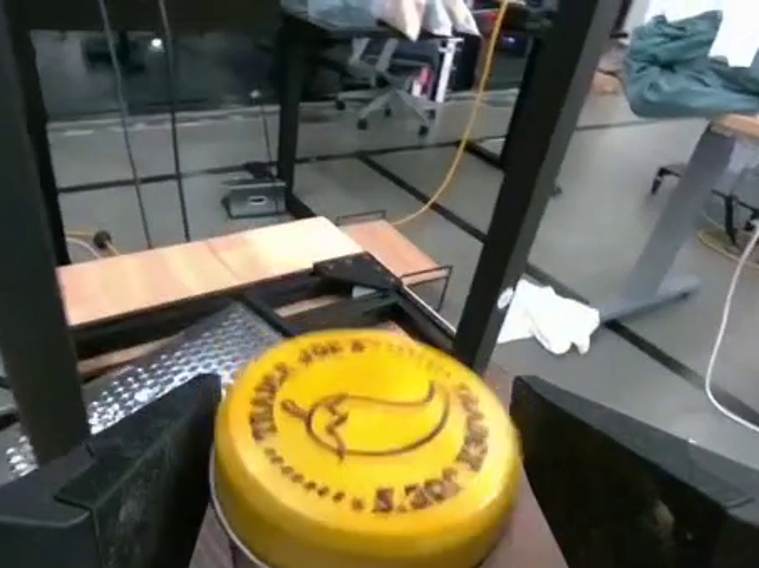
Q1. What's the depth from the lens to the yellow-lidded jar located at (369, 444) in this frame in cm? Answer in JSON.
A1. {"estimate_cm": 8.0}

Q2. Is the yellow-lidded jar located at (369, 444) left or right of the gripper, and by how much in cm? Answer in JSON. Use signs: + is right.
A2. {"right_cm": -0.3}

